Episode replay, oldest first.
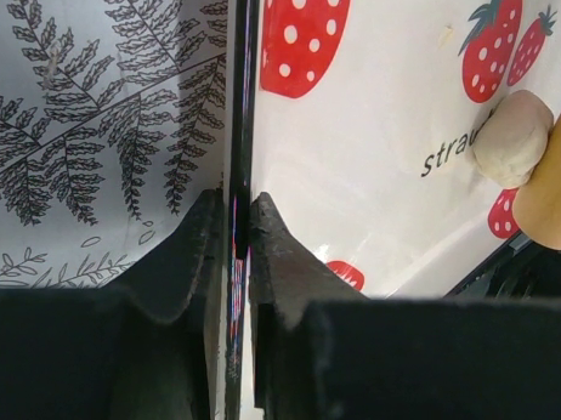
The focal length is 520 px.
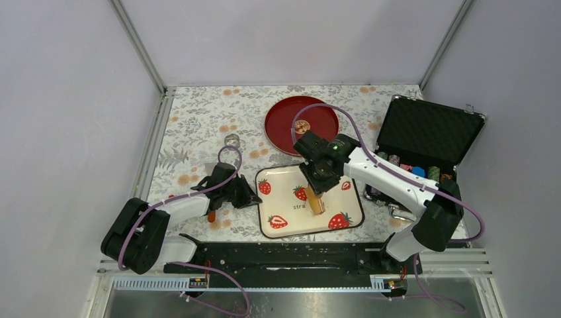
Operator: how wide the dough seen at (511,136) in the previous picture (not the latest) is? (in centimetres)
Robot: 3.0
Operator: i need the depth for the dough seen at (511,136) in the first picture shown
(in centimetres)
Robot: 24.7
